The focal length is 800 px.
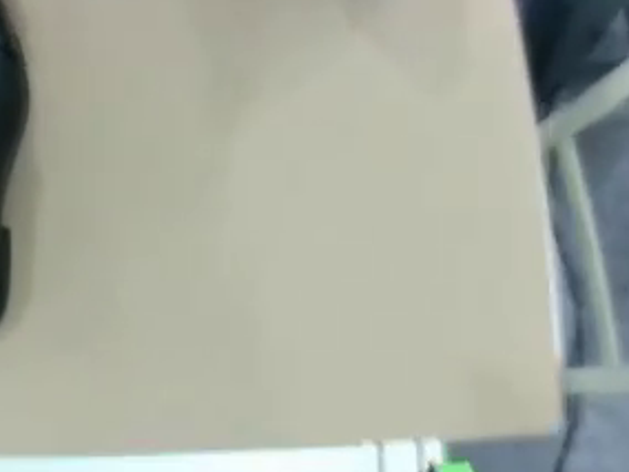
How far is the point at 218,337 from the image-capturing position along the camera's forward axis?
0.484m

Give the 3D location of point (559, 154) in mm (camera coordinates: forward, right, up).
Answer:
(1277, 403, 134)

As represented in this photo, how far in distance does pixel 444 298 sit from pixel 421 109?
0.113m

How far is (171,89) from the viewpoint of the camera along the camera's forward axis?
50.5cm

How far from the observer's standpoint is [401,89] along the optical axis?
0.483 meters

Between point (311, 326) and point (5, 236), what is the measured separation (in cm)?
20.9

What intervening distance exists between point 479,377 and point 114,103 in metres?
0.288

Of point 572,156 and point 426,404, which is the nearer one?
point 426,404

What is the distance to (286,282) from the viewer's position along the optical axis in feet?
1.580

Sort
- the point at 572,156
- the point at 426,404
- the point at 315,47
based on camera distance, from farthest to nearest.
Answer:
the point at 572,156 > the point at 315,47 > the point at 426,404

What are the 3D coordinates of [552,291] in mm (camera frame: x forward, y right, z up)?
(458, 140, -31)

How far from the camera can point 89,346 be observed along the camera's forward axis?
496 mm

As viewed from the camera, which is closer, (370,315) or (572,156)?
(370,315)

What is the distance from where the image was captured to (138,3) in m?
0.517

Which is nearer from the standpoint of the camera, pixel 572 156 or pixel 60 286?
pixel 60 286

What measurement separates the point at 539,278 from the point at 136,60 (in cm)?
28.9

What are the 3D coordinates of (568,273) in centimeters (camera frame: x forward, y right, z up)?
(129.0, 42.2, -6.0)

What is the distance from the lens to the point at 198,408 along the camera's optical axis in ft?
1.580

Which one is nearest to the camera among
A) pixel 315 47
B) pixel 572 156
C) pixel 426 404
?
pixel 426 404

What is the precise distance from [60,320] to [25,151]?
0.118m

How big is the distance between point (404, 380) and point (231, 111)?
0.195 metres

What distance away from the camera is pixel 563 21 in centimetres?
112.6

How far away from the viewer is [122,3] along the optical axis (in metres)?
0.518
